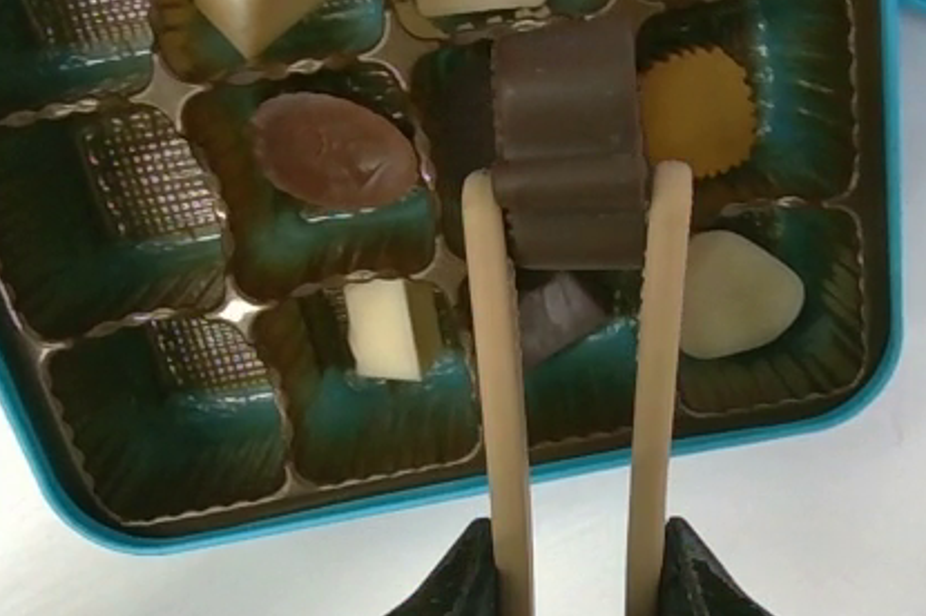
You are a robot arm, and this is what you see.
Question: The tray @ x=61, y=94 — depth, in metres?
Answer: 0.191

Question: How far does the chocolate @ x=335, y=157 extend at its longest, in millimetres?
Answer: 33

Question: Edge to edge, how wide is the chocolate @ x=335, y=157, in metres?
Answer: 0.022

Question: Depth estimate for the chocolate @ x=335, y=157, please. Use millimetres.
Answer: 200

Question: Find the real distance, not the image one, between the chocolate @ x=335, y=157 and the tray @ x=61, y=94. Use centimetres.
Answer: 5.4

